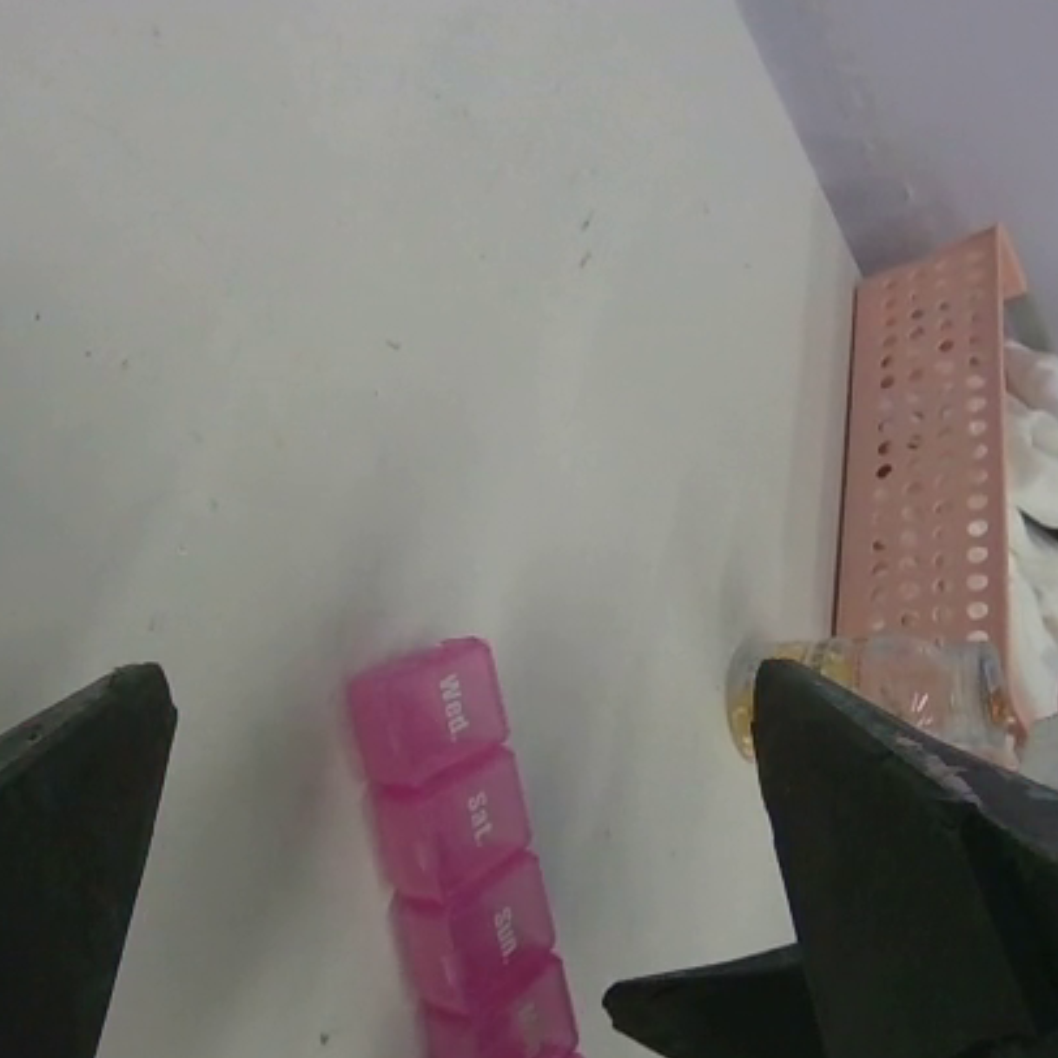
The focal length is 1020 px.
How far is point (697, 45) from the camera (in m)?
0.473
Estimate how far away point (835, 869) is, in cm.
11.5
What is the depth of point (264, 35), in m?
0.255
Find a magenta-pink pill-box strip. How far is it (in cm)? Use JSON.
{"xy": [431, 723], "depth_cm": 23.9}
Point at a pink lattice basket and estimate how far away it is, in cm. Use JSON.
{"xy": [921, 540], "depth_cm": 50.0}
